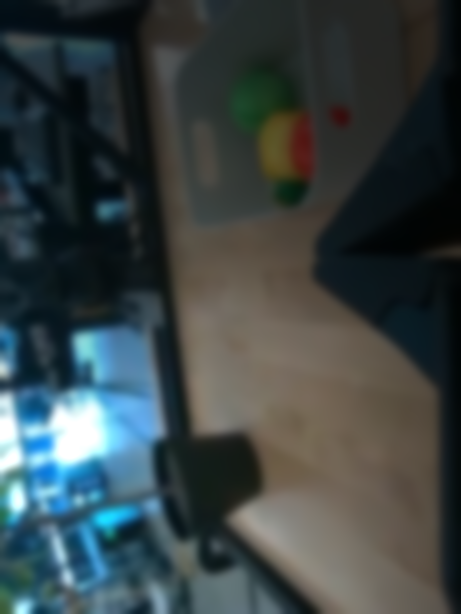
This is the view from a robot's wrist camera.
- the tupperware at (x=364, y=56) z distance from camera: 28 cm
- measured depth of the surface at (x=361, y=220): 8 cm
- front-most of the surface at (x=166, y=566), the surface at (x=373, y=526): The surface at (x=373, y=526)
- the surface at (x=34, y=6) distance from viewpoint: 67 cm
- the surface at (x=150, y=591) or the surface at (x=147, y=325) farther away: The surface at (x=150, y=591)
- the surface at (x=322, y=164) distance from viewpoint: 28 cm
